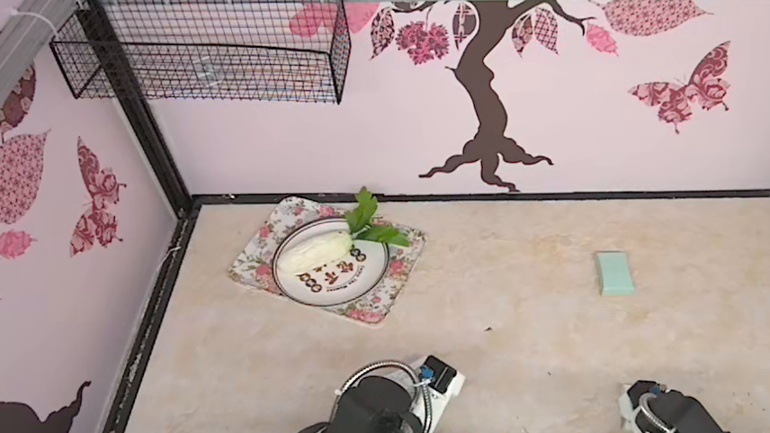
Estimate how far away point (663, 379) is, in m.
0.992
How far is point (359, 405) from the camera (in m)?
0.612
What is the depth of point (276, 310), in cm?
107.5
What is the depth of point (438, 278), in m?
1.113
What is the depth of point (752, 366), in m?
1.007
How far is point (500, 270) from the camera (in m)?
1.135
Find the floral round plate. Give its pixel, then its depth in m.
(320, 263), 1.097 m
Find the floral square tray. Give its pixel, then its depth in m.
(307, 251), 1.082 m
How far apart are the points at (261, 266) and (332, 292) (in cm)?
14.8
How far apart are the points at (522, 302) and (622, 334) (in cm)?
16.9
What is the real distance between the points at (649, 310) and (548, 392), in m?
0.232
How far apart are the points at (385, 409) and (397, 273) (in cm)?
51.1
